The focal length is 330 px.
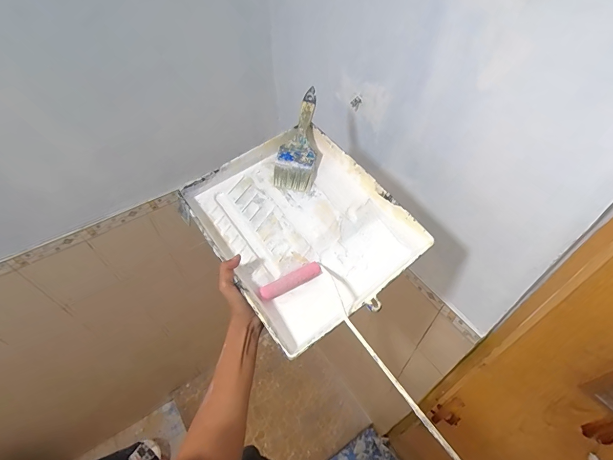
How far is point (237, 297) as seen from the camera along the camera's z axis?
502 millimetres

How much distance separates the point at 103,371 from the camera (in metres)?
1.24

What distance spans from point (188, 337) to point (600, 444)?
50.75 inches

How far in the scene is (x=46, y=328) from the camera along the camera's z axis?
1114 mm

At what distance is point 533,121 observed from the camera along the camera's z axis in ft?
1.72

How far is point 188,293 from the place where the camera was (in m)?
1.33

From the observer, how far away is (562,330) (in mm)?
599

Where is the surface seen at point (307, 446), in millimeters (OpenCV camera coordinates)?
(5, 1233, 1898)

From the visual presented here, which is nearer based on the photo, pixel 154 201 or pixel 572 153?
pixel 572 153

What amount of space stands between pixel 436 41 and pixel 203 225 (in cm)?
51.7

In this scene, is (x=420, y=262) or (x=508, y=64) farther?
(x=420, y=262)

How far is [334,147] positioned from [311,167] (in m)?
0.07

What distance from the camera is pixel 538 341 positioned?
65.6cm

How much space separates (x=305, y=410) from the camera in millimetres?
2006

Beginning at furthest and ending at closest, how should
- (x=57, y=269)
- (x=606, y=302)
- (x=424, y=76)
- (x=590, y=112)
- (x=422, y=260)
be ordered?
(x=57, y=269) > (x=422, y=260) > (x=424, y=76) > (x=606, y=302) > (x=590, y=112)

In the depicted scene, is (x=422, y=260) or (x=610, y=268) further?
(x=422, y=260)

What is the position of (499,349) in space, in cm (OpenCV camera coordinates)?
(43.8, 27.1, 75.6)

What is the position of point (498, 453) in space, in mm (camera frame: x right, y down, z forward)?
(585, 681, 1017)

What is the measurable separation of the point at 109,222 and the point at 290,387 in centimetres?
151.5

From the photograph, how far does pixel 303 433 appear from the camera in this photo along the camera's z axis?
6.358 ft

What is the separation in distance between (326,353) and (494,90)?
73.64 inches

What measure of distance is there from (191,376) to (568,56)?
1513 millimetres

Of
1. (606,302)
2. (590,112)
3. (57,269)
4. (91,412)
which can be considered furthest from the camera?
(91,412)
